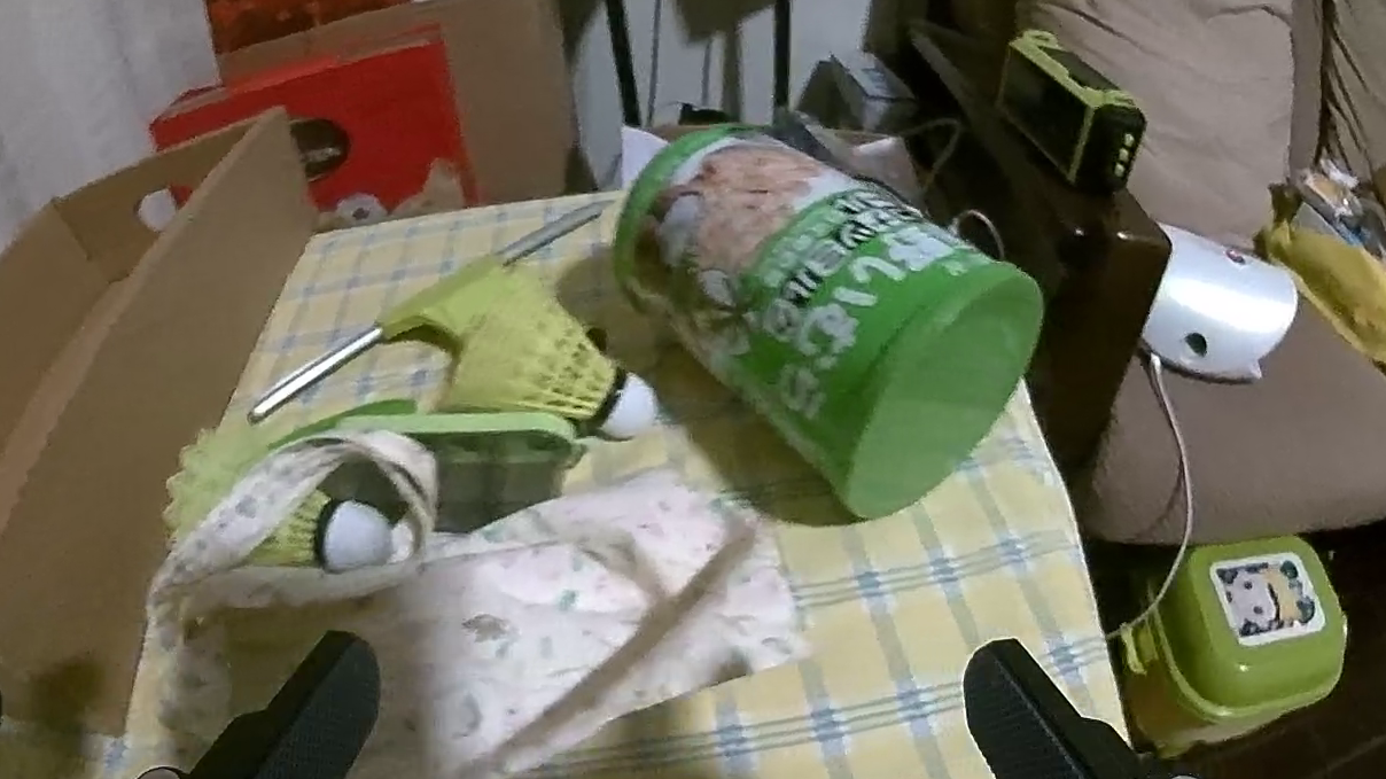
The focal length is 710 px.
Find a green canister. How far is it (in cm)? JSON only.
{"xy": [859, 327], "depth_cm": 20.6}
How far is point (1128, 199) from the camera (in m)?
0.473
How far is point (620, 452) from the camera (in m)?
0.290
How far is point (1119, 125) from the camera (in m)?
0.430
